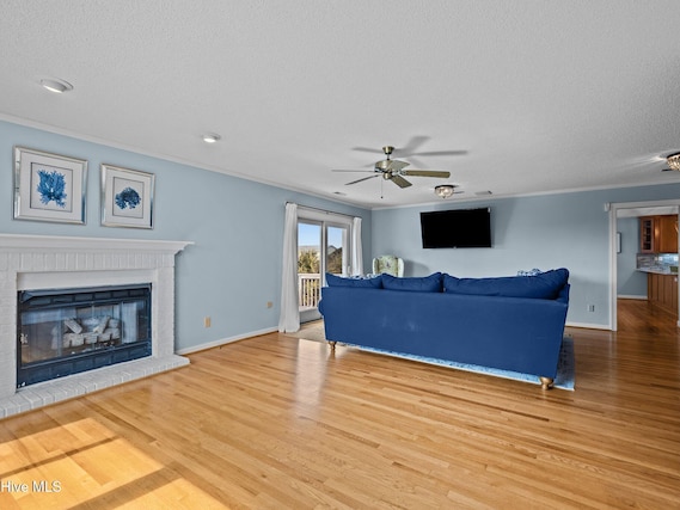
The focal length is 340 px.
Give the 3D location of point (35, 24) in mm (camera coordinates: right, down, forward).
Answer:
(-1495, -1130, 1656)

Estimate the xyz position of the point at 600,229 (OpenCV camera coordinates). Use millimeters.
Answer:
(4189, -406, 5598)

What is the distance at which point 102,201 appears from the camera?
10.8 feet

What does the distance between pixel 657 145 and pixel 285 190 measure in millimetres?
4526

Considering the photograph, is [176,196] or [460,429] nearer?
[460,429]

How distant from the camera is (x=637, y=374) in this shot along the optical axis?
3.36 m

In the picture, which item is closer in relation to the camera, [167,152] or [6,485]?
[6,485]

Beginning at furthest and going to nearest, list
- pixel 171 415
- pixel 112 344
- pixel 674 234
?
pixel 674 234 > pixel 112 344 > pixel 171 415

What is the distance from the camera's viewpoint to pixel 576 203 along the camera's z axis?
579 cm

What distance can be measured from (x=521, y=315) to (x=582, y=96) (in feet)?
5.77

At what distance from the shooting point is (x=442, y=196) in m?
5.71

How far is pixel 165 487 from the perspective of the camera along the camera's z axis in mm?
1704

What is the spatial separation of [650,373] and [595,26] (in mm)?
3319

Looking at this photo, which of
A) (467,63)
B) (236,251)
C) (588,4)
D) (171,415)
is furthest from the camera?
(236,251)

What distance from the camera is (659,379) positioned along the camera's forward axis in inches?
127

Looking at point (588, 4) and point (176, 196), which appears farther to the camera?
point (176, 196)

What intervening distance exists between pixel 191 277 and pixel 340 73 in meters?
3.02

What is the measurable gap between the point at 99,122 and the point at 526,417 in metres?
4.10

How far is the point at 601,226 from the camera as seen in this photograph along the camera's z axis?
5591 mm

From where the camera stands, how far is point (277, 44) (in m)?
1.84

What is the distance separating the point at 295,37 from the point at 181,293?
318cm

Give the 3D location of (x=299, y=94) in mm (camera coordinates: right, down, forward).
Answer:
(-288, -1126, 2407)

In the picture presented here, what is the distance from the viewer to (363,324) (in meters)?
3.97
